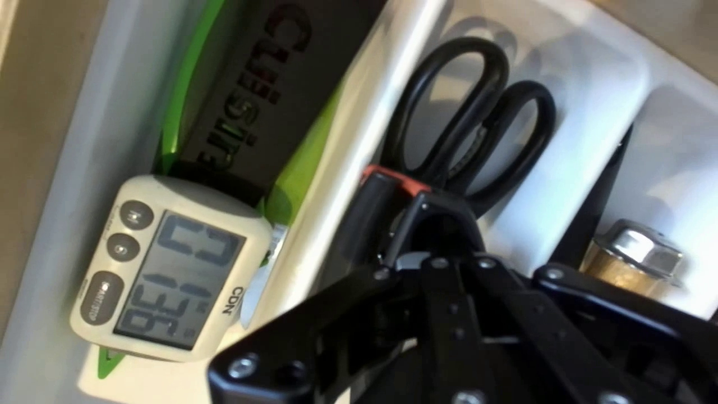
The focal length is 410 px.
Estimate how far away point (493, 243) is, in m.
0.208
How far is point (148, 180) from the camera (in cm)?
15.8
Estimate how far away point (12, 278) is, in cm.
14.5
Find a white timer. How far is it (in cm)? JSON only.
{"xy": [179, 274], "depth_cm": 17.5}
